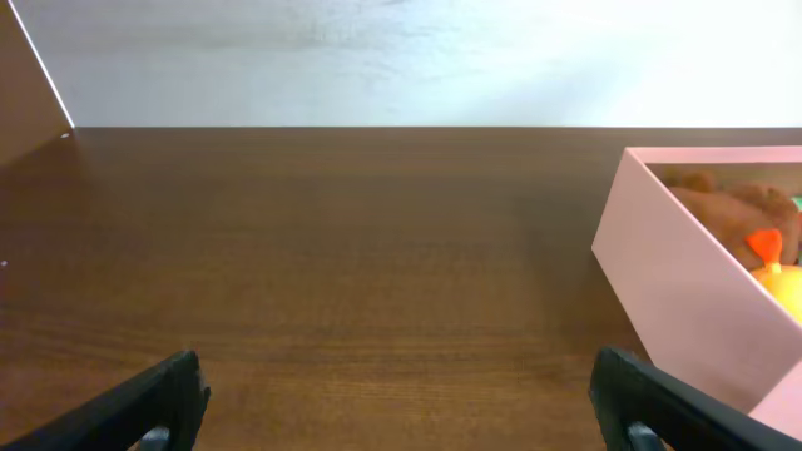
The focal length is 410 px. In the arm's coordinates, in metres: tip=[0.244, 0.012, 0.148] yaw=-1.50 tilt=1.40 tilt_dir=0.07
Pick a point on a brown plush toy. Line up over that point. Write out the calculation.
Brown plush toy: at (744, 208)
Where the gripper would land: below the picture
Gap right in the picture ≈ 0.236 m
Gap up in the picture ≈ 0.177 m
Picture right, in the arm's axes = (cos(yaw), sin(yaw)) = (cos(-1.50), sin(-1.50)) = (0.071, -0.997)
Picture up, in the arm's axes = (-sin(yaw), cos(yaw)) = (0.997, 0.071)
Move = gap right × picture right + gap up × picture up = 0.236 × (0.071, -0.997) + 0.177 × (0.997, 0.071) = (0.193, -0.223) m
Goal = tip + move = (0.244, 0.012) + (0.193, -0.223) = (0.437, -0.211) m
Length of the move = √(0.193² + (-0.223)²) = 0.295 m
Lined up before the move (within 0.02 m)? 0.295 ≥ 0.02, so no
